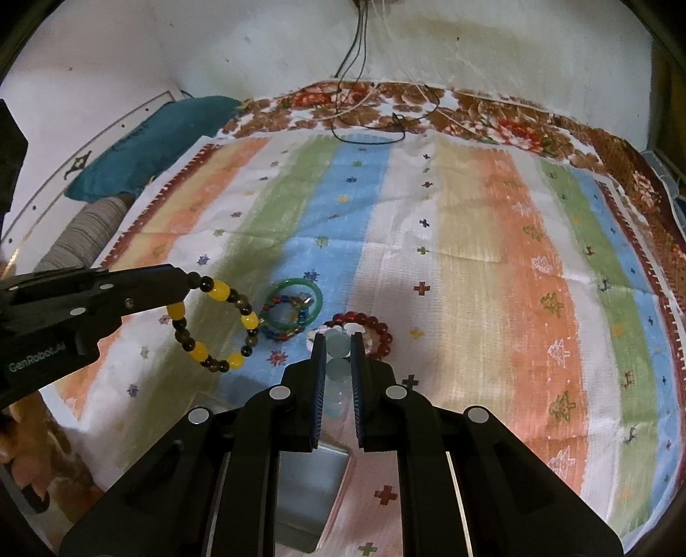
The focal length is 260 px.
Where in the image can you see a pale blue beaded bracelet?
(336, 368)

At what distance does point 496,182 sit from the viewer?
0.437m

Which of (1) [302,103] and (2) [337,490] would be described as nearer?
(2) [337,490]

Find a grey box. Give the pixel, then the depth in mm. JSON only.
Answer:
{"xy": [313, 492], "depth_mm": 179}

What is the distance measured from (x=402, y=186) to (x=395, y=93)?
521 millimetres

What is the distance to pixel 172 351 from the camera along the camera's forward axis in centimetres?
28.0

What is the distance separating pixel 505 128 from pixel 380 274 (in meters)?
0.649

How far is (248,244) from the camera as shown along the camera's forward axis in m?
0.395

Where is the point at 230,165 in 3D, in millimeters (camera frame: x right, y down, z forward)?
(-288, -297, 590)

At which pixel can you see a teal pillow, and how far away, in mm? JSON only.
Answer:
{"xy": [154, 141], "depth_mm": 593}

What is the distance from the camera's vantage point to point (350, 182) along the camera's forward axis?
1.529 ft

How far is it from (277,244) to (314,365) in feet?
1.038

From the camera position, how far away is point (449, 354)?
0.253m

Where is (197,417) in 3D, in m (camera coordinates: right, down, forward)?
(-0.043, 0.040, 0.062)

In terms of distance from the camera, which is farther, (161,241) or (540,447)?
(161,241)

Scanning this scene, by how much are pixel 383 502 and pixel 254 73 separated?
1.244m

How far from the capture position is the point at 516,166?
1.549 feet

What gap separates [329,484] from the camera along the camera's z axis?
7.23 inches

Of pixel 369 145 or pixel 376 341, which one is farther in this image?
pixel 369 145

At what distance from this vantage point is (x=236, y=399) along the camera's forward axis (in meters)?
0.246
